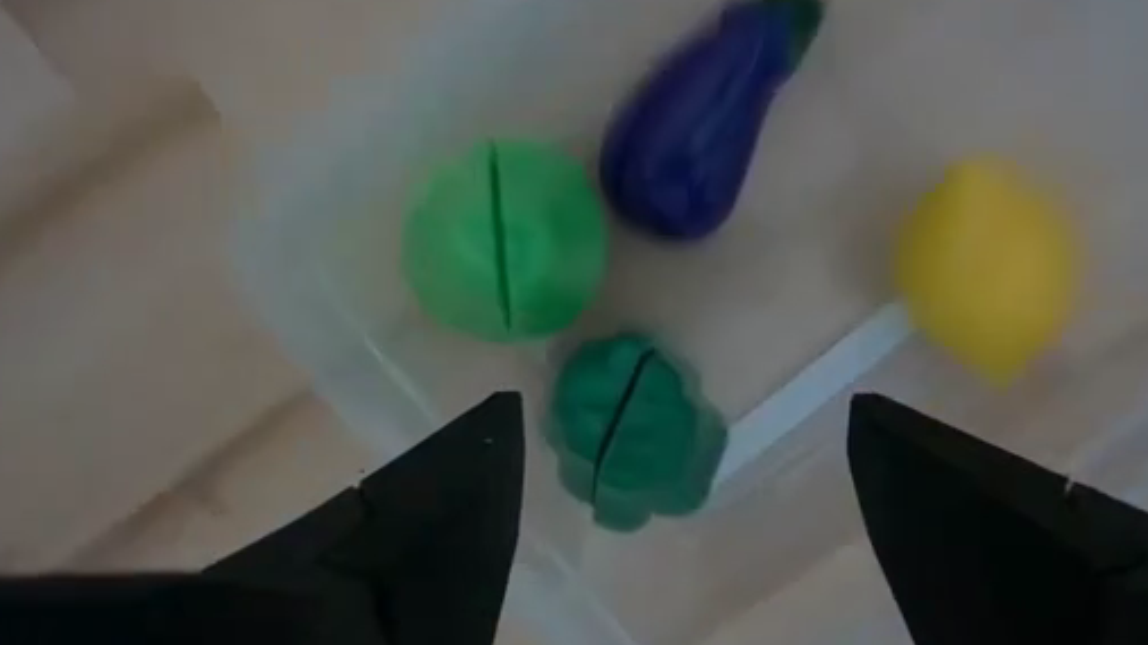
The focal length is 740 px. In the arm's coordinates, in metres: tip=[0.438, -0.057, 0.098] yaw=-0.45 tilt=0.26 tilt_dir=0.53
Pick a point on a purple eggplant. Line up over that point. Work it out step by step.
Purple eggplant: pixel (698, 109)
Going straight down, the gripper lands at: (636, 366)
Error right in the picture ≈ 0.017 m
Error up in the picture ≈ 0.057 m
Picture right, in the arm's axes = (cos(yaw), sin(yaw)) = (cos(-0.45), sin(-0.45)) = (0.900, -0.435)
Picture up, in the arm's axes = (-sin(yaw), cos(yaw)) = (0.435, 0.900)
Move = error right × picture right + error up × picture up = 0.017 × (0.900, -0.435) + 0.057 × (0.435, 0.900) = (0.040, 0.044) m
New position = tip + move = (0.438, -0.057) + (0.040, 0.044) = (0.478, -0.013) m
Distance to move = √(0.040² + 0.044²) = 0.059 m
Lined up to begin with (within 0.02 m)? 0.059 ≥ 0.02, so no
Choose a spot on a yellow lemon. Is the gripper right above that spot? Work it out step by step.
Yellow lemon: pixel (986, 268)
Going straight down, the gripper lands at: (636, 366)
Error right in the picture ≈ 0.087 m
Error up in the picture ≈ 0.020 m
Picture right, in the arm's axes = (cos(yaw), sin(yaw)) = (cos(-0.45), sin(-0.45)) = (0.900, -0.435)
Picture up, in the arm's axes = (-sin(yaw), cos(yaw)) = (0.435, 0.900)
Move = error right × picture right + error up × picture up = 0.087 × (0.900, -0.435) + 0.020 × (0.435, 0.900) = (0.087, -0.020) m
New position = tip + move = (0.438, -0.057) + (0.087, -0.020) = (0.525, -0.077) m
Distance to move = √(0.087² + (-0.020)²) = 0.089 m
Lined up (within 0.02 m)? 0.089 ≥ 0.02, so no
